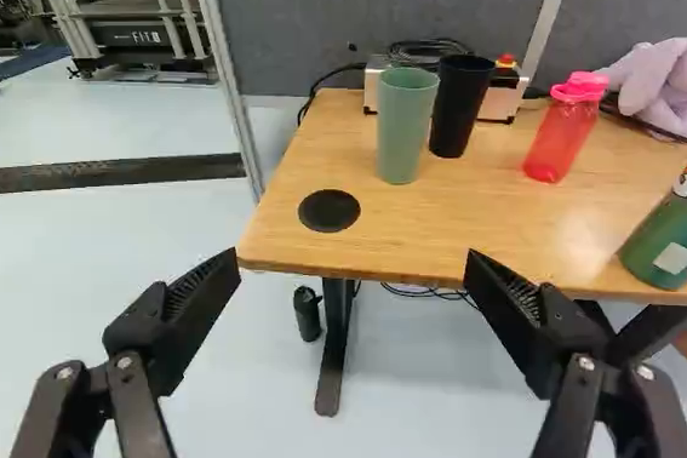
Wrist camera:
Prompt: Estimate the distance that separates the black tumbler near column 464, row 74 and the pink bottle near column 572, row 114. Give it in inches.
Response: 6.5in.

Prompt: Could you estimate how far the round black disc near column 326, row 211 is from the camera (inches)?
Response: 17.3in.

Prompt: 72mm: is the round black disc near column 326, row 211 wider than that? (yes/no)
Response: Yes.

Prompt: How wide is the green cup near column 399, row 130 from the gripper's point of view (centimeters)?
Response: 7.3cm.

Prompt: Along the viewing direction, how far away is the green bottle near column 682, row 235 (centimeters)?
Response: 29.8cm.

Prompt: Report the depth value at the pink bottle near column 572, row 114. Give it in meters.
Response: 0.419m.

